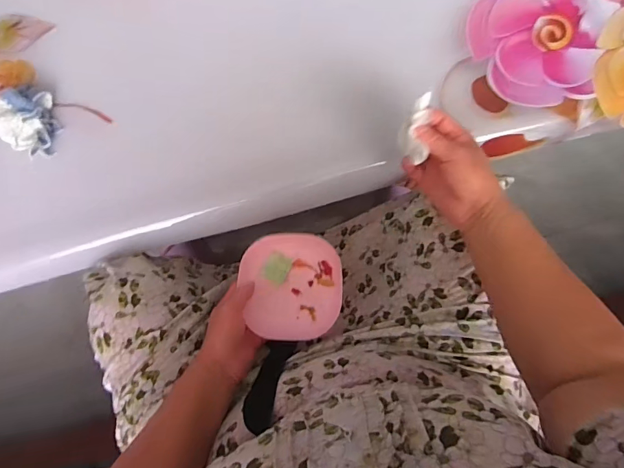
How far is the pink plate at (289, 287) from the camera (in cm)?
52.1
